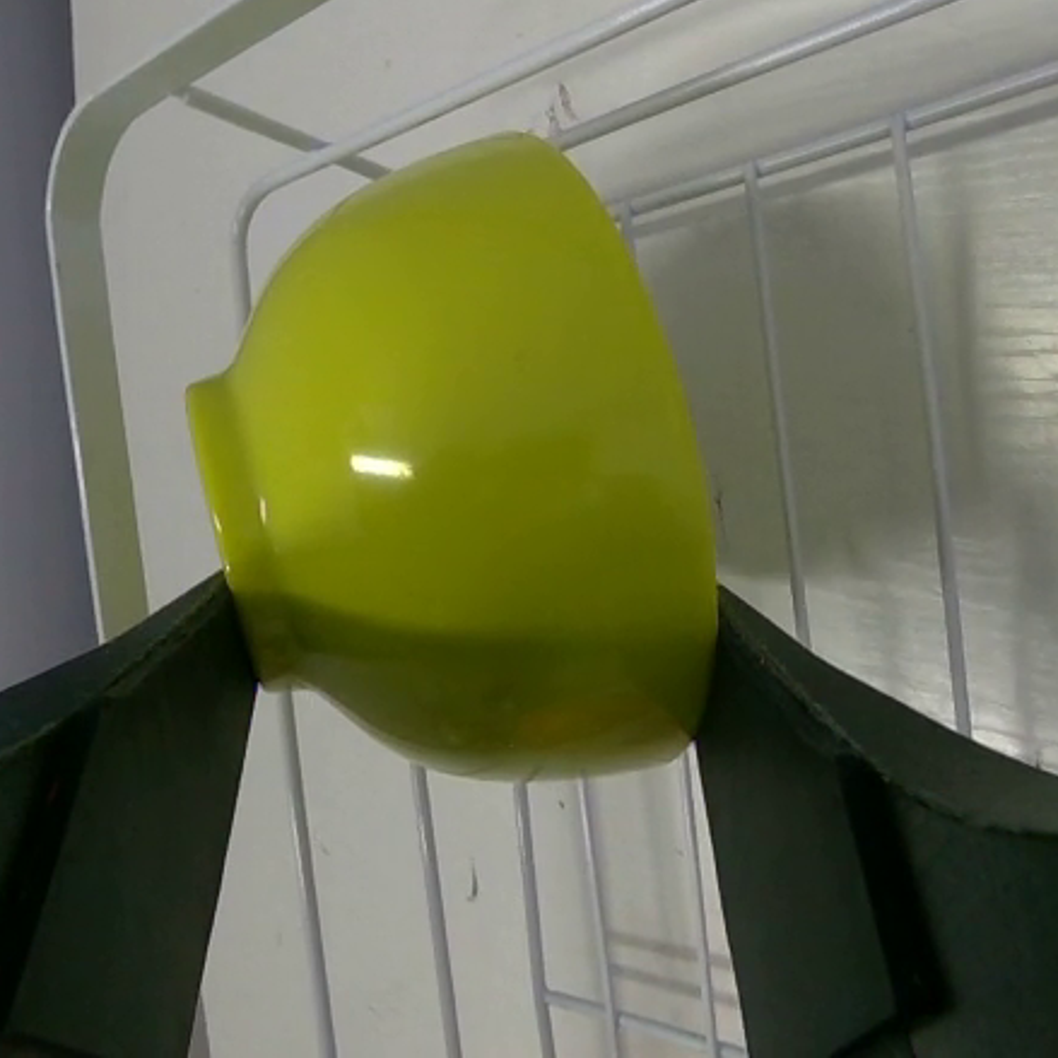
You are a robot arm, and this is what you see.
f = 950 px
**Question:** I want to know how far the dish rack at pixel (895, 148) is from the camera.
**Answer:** Around 0.192 meters.

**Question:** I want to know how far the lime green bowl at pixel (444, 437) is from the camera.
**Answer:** Around 0.109 meters.

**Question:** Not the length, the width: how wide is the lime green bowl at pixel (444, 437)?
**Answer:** Around 0.061 meters.

